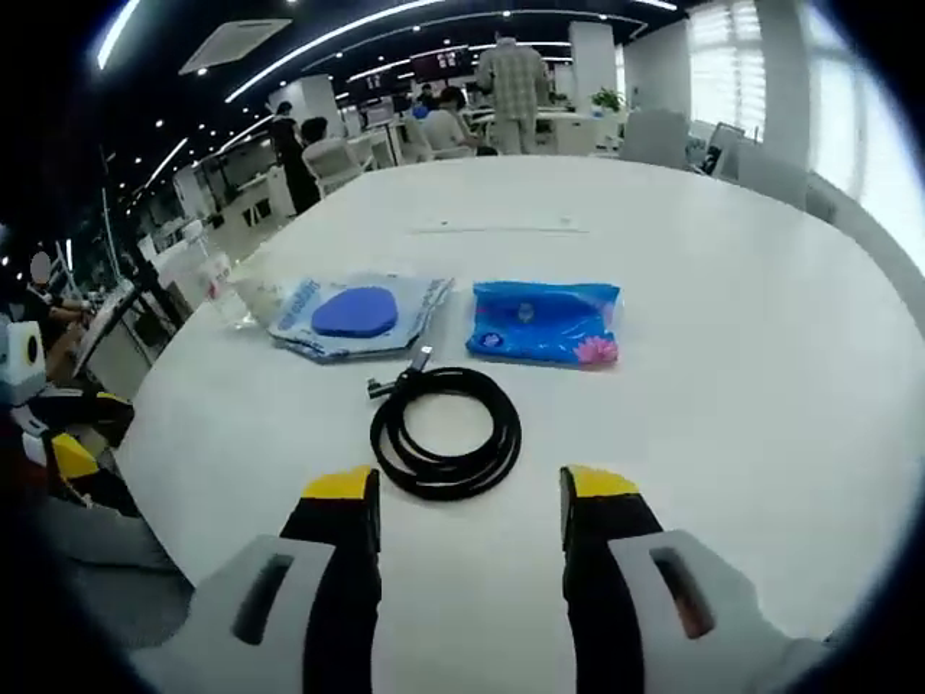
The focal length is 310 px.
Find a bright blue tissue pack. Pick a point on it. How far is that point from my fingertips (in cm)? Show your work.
Where the fingertips would meet: at (493, 466), depth: about 12.8 cm
Bright blue tissue pack: at (545, 323), depth: about 26.6 cm
Ahead = object depth - fingertip depth = 26.6 - 12.8 = 13.8 cm
Right of the fingertips: about 5.8 cm
Down from the fingertips: about -7.2 cm
Straight-line distance = sqrt(ahead^2 + right^2 + down^2) = sqrt(13.8^2 + 5.8^2 + (-7.2)^2) = 16.6 cm
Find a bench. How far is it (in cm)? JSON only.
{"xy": [721, 320], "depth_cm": 25.2}
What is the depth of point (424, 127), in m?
2.118
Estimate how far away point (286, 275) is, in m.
0.458
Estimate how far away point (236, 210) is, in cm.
386.1
